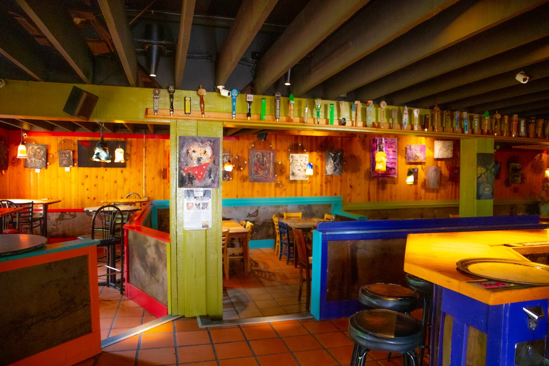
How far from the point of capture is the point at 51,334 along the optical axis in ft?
9.09

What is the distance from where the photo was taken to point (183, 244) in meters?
3.81

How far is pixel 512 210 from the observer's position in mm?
10320

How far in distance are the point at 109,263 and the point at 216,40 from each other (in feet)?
12.3

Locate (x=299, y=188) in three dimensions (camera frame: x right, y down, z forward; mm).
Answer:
(624, 143, 8383)

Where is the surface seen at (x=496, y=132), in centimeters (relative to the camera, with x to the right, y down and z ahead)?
(347, -78, 525)

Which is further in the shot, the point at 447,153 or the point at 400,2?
the point at 447,153

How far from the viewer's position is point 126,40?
8.66 ft

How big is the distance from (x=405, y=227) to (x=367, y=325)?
2.48 meters

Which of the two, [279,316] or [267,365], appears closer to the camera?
[267,365]

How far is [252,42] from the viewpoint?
12.0 ft

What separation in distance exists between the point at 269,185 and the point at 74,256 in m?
5.51

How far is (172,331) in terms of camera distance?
3545mm

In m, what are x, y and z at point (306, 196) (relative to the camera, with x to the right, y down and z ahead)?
(0.80, 0.34, 8.43)

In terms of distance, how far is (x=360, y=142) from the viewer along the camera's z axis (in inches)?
338

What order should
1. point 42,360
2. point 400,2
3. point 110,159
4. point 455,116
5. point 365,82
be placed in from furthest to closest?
point 110,159, point 455,116, point 365,82, point 42,360, point 400,2

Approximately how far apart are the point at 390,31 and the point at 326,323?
306 centimetres

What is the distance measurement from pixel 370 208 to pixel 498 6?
275 inches

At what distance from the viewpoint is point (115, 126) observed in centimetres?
771

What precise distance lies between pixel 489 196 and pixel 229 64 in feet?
15.3

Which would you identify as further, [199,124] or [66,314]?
[199,124]

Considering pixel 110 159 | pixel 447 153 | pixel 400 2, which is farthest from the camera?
pixel 447 153

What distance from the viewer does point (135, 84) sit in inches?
142
